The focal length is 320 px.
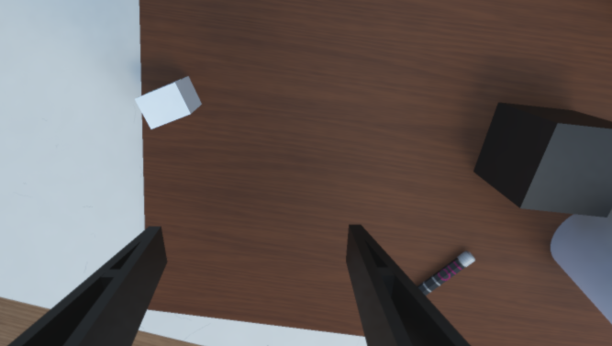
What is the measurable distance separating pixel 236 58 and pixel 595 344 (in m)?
0.407

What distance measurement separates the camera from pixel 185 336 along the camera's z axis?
1.011 ft

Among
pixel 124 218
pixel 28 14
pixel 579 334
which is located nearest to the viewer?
pixel 28 14

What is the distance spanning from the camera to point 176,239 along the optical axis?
26.1 centimetres

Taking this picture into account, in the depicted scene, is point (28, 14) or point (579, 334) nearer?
point (28, 14)

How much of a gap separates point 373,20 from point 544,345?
0.335 meters

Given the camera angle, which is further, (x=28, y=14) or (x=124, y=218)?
(x=124, y=218)

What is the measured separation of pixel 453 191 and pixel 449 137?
0.146 feet

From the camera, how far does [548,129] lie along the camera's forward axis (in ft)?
0.608

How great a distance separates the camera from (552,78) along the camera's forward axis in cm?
22.2

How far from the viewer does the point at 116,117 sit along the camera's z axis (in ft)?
0.711

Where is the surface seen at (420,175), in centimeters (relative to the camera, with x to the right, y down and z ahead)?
(8.4, 0.1, 24.7)

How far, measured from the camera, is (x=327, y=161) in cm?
23.9

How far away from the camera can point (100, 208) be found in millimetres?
247

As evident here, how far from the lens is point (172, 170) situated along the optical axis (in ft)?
0.771

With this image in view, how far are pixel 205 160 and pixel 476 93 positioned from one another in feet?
0.636

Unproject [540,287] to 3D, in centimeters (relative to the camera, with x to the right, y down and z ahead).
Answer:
(19.8, 9.6, 29.8)
